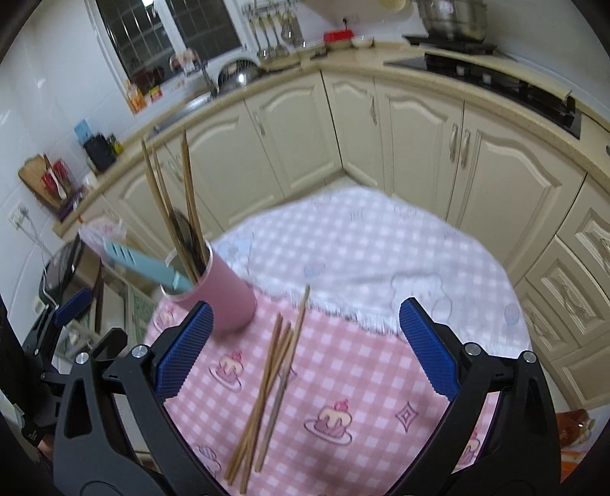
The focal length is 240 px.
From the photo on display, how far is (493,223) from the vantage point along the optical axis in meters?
0.603

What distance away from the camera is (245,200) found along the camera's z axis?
131.5 cm

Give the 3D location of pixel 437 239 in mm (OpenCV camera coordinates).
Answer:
(182, 6, 293)

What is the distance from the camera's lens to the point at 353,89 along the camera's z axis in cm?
90.4

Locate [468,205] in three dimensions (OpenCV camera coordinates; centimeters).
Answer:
(56.9, -10.5, 68.3)

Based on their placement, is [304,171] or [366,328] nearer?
[366,328]

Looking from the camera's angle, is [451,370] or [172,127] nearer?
[451,370]

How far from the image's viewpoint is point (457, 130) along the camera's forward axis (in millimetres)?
560

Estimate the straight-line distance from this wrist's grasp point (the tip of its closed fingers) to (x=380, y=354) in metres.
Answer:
0.158

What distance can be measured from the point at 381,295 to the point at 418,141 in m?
0.724

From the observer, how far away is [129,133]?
3.770 feet

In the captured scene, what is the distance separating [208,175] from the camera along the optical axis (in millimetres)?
1105

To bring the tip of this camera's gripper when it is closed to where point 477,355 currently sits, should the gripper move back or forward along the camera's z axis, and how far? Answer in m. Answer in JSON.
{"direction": "back", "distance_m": 0.070}

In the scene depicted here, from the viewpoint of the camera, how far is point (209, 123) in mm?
948

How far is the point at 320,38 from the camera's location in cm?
131.1

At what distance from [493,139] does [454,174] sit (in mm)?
228

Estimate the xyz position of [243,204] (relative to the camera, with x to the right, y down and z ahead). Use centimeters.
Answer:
(-37.0, -17.5, 132.2)

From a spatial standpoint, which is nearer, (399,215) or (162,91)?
(399,215)

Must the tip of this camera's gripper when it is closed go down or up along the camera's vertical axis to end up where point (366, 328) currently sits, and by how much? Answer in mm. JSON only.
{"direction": "down", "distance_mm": 70}

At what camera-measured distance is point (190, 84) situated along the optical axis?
1186 mm

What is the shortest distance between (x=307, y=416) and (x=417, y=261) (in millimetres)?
231

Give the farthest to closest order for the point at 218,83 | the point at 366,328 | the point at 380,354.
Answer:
the point at 218,83 > the point at 366,328 > the point at 380,354

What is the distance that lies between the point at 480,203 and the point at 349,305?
2.180 ft

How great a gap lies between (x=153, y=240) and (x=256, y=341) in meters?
1.202

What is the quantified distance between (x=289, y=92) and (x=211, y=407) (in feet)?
4.052

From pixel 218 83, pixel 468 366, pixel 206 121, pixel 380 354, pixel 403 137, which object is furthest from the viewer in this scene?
pixel 218 83

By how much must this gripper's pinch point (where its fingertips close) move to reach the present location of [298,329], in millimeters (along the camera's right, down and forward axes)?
(-12, 78, 140)
